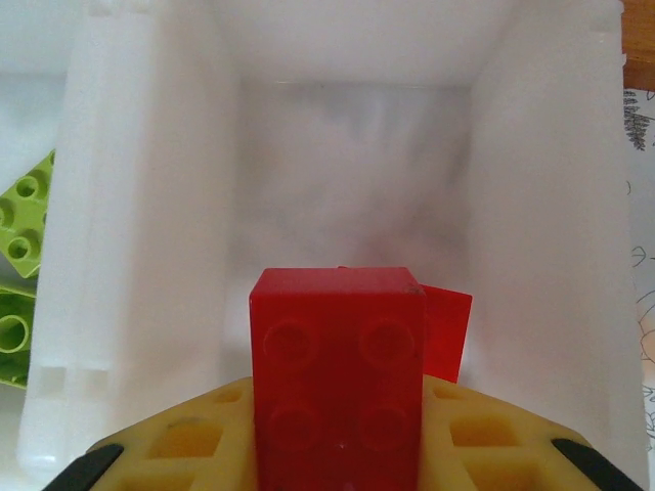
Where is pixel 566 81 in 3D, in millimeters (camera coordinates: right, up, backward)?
(59, 41, -99)

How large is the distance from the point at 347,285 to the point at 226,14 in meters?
0.109

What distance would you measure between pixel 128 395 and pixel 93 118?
0.064 meters

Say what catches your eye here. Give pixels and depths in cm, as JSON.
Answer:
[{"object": "red brick", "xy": [338, 368], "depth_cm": 6.6}]

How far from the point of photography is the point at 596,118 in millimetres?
93

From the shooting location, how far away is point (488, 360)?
14.2 cm

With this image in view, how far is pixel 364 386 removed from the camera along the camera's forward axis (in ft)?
0.217

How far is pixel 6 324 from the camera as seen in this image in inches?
5.58

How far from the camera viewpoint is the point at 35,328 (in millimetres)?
86

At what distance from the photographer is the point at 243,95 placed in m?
0.168

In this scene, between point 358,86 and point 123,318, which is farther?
point 358,86

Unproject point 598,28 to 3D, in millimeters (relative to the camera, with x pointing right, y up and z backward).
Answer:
(64, 52, -95)

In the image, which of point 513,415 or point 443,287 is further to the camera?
point 443,287

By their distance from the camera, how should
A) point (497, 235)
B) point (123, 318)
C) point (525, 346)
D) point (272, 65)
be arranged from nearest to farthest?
point (123, 318) < point (525, 346) < point (497, 235) < point (272, 65)

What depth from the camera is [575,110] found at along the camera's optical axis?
96 mm

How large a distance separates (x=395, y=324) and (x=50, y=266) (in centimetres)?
7.7

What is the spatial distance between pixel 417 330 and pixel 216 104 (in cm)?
11.0

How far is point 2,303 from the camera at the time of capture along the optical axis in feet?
0.469
